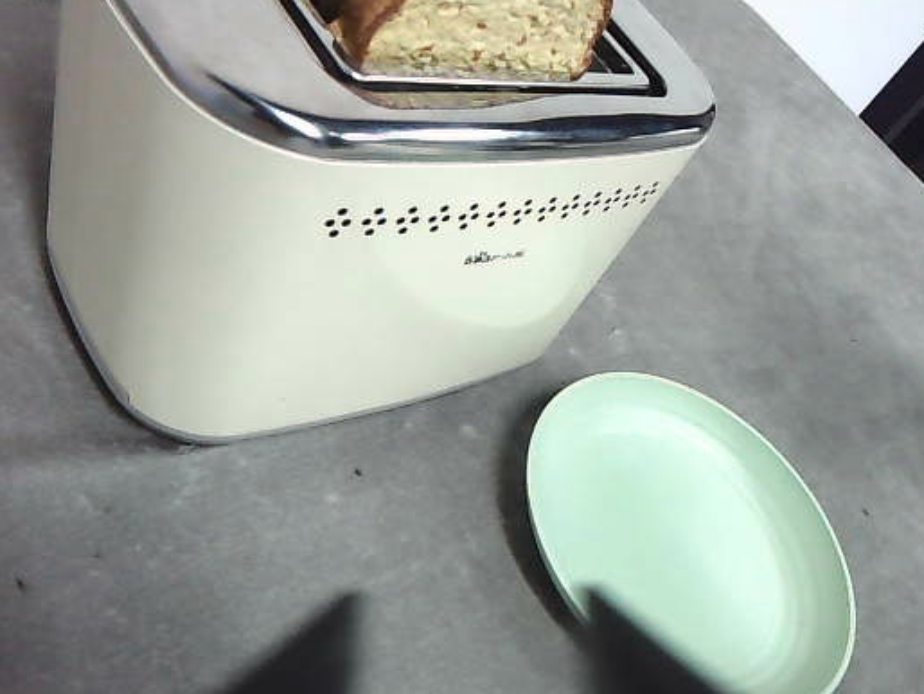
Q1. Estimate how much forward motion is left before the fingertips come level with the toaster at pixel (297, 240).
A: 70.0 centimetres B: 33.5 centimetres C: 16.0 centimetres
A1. C

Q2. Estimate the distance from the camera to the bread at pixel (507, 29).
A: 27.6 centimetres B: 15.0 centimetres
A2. A

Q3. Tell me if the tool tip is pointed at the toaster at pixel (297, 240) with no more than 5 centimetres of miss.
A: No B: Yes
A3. A

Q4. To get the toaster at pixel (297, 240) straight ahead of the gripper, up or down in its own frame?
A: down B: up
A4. B

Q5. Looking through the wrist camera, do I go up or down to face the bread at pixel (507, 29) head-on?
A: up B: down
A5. A

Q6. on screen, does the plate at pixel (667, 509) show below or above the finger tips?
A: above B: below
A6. A

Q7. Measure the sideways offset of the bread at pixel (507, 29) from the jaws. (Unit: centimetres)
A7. Right 1.1 centimetres.

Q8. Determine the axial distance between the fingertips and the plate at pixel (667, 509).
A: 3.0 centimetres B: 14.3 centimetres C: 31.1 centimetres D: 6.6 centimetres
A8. C

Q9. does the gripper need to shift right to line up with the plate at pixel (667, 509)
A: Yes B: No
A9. A

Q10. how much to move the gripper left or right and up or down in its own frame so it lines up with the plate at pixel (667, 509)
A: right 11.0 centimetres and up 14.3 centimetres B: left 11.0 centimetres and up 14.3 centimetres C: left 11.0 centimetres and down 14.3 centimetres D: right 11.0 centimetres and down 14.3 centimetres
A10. D

